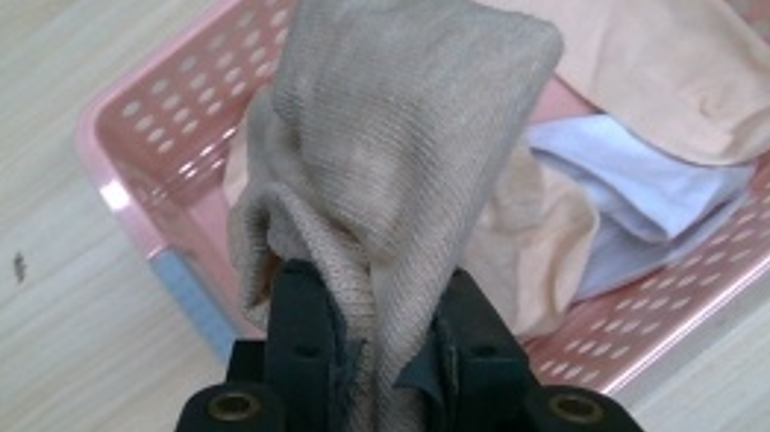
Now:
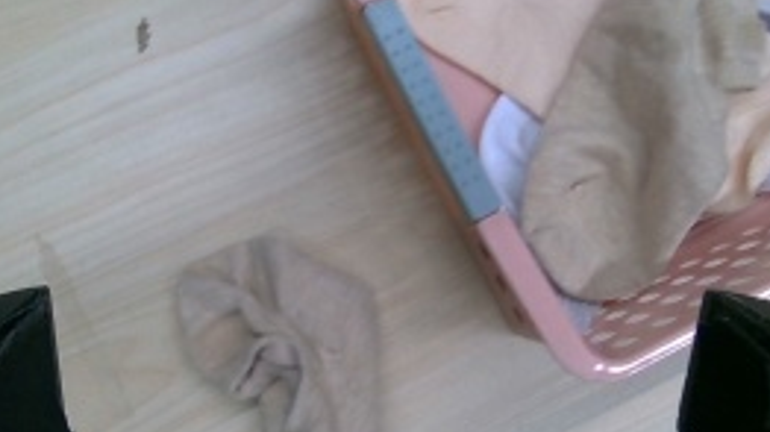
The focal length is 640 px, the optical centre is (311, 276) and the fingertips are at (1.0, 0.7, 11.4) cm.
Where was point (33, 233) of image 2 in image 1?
out of view
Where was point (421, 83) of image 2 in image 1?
[207, 320]
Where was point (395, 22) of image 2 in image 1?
[178, 271]
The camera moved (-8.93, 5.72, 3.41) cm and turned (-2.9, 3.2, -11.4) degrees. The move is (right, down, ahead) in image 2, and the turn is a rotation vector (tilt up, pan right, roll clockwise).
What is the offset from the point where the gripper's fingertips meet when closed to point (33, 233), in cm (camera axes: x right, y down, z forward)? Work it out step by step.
Match in image 1: out of view, so can't triangulate
Depth ≈ 28.9 cm
Right of the camera = (x - centre x) × depth / focal length = (33 - 311) × 28.9 / 640 = -12.6 cm
Down from the camera = (y - centre y) × depth / focal length = (233 - 276) × 28.9 / 640 = -1.9 cm
From the fingertips = (right, down, depth) - fingertips = (-12.6, -1.9, 28.9) - (1.0, 0.7, 11.4) = (-13.6, -2.6, 17.5) cm
If I closed now, would that point be between the fingertips? no
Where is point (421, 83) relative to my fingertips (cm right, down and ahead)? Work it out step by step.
Match in image 1: (207, 320)
Lens distortion: small
Without the rotation = (207, 320) rotated by (2.9, -3.2, 11.4) degrees = (167, 263)
Parallax in x = 167 - 421 = -254 px
Pixels from centre = 167 - 311 = -144 px
Depth = (focal length × move right - pixels from centre × move ahead) / parallax = (640 × (-8.93) - (-144) × 3.41) / (-254) = (-5715.2 - (-491.04)) / (-254) = -5224.16 / (-254) = 20.6 cm
Right of the camera = (x - centre x) × depth / focal length = (421 - 311) × 20.6 / 640 = 3.5 cm
Down from the camera = (y - centre y) × depth / focal length = (83 - 276) × 20.6 / 640 = -6.2 cm
From the fingertips = (right, down, depth) - fingertips = (3.5, -6.2, 20.6) - (1.0, 0.7, 11.4) = (2.5, -6.9, 9.2) cm
If I closed now, would that point be between the fingertips? no
